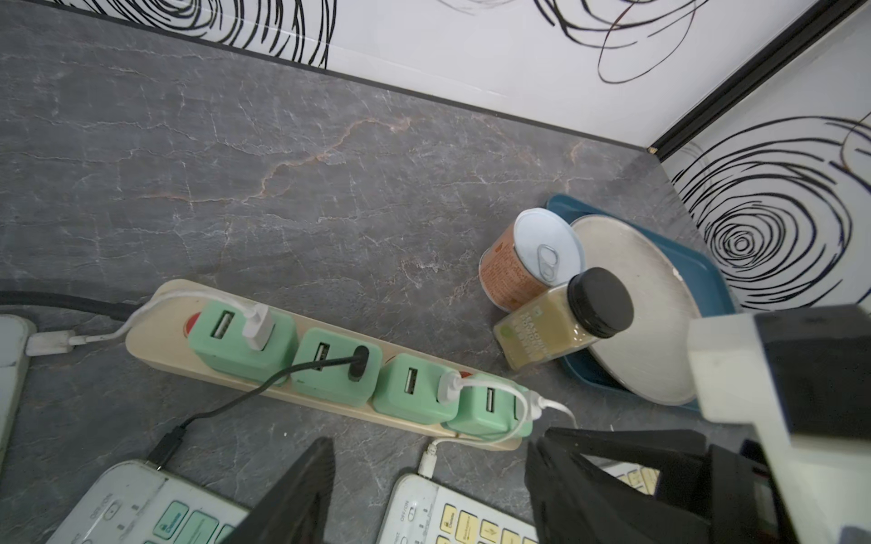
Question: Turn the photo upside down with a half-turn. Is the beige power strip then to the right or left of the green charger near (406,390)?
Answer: right

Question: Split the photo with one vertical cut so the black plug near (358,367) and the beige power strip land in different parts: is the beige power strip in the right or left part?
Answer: left

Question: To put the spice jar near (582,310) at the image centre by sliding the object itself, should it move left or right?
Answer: left

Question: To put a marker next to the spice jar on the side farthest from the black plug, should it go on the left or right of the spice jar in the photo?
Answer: right

